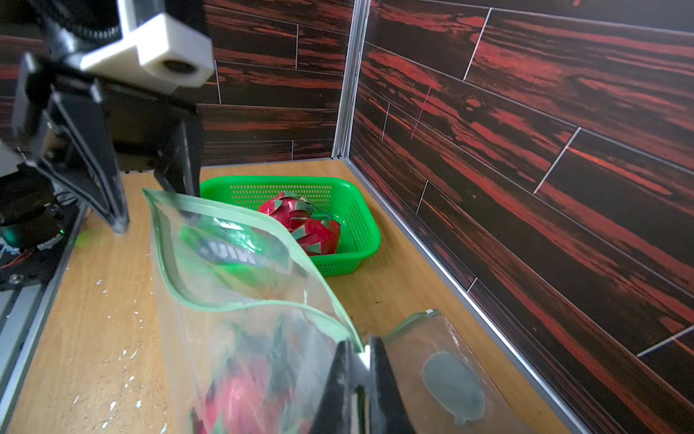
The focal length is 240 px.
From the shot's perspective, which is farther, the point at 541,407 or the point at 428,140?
the point at 428,140

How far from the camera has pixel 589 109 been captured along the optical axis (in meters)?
0.336

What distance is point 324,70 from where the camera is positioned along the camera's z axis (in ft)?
2.708

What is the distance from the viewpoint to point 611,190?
1.091ft

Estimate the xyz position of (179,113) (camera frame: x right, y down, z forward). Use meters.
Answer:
(-0.149, -0.083, 0.211)

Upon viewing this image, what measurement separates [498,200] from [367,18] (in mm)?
631

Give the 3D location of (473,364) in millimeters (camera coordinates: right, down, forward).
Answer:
(225, 256, 447)

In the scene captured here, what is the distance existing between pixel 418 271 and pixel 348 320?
536 millimetres

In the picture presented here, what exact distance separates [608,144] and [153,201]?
53.3 centimetres

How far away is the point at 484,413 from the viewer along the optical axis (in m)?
0.383

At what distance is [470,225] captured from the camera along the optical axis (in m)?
0.543

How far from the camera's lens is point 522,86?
0.402 meters

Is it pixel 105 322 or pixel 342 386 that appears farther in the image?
pixel 105 322

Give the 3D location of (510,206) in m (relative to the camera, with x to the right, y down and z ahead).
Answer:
(0.298, -0.015, 0.457)

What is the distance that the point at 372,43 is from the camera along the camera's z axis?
732 millimetres

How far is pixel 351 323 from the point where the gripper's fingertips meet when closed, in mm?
10

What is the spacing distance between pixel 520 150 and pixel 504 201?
0.090 m

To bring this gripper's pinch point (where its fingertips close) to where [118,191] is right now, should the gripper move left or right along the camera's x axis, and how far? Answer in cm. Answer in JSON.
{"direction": "left", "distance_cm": 15.1}

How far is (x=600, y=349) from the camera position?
0.378 metres

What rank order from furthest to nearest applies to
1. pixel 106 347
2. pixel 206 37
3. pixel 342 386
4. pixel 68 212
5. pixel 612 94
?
pixel 68 212
pixel 106 347
pixel 612 94
pixel 206 37
pixel 342 386

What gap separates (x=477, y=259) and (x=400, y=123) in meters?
0.387

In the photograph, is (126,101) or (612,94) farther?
(612,94)

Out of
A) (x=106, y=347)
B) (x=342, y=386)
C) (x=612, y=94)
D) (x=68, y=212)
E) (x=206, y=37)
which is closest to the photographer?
(x=342, y=386)

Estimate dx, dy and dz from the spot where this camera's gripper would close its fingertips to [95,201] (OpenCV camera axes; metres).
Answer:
(-0.167, -0.059, 0.062)

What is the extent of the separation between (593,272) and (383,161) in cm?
54.8

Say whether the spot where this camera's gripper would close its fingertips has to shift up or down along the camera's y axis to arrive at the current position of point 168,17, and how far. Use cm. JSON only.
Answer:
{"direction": "up", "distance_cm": 15.7}

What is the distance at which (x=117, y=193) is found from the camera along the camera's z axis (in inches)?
6.11
